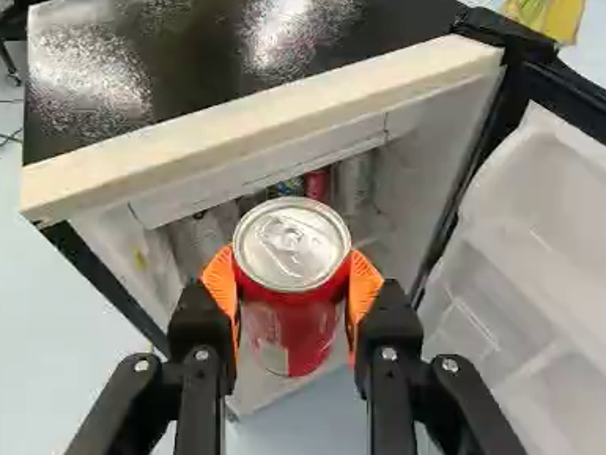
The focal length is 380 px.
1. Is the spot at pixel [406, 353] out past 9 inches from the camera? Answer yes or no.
no
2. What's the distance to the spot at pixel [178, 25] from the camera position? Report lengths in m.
~0.413 meters
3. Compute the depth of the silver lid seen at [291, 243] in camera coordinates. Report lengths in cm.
~17.2 centimeters
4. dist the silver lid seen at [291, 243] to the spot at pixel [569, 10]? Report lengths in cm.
~226.9 centimeters
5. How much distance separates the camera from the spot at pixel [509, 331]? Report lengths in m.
~0.454 meters
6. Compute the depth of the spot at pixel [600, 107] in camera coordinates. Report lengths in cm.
~30.7 centimeters
